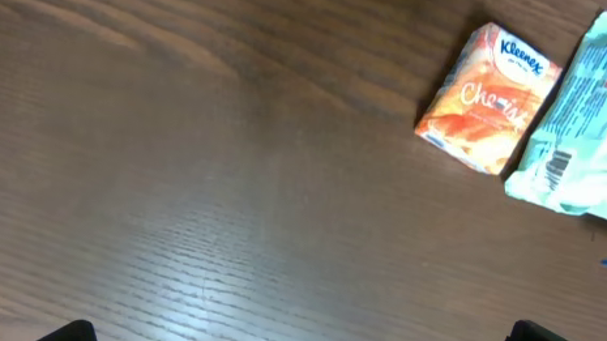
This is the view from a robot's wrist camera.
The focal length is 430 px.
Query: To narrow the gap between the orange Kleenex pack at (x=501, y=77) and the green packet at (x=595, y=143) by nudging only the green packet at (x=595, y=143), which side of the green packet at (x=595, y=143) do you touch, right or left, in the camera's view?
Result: right
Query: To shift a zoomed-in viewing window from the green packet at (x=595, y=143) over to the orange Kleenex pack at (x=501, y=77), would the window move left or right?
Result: left
